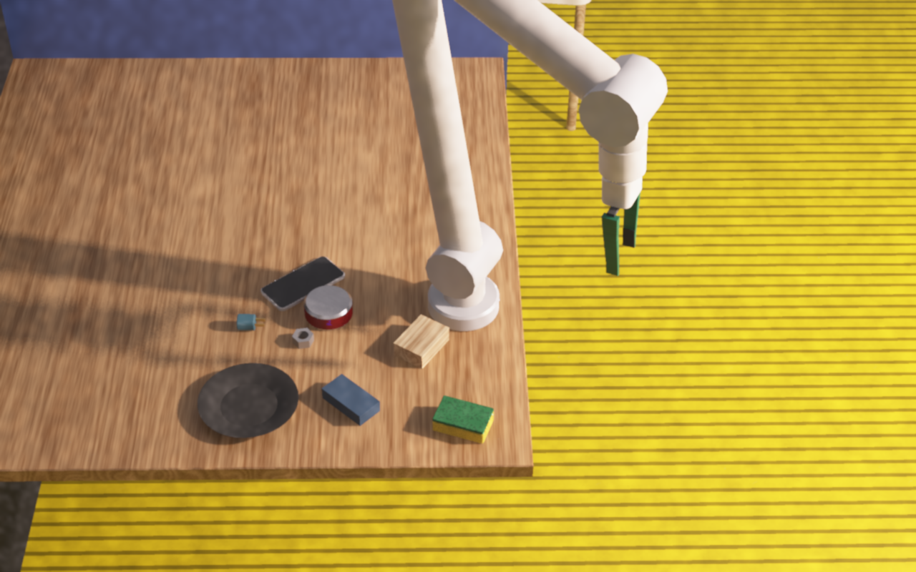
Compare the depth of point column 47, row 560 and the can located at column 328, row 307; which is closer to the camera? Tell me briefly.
Should be the can located at column 328, row 307.
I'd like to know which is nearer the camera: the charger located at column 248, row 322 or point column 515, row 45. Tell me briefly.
Point column 515, row 45 is closer.
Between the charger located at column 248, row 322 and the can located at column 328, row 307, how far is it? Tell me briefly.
About 14 centimetres.
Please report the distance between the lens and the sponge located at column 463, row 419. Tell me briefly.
240 centimetres from the camera.
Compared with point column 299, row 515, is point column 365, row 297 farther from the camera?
no
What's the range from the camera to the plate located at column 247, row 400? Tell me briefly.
It's about 246 centimetres away.
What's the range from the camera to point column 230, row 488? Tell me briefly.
That's 337 centimetres.
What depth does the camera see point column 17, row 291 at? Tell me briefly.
265 centimetres.
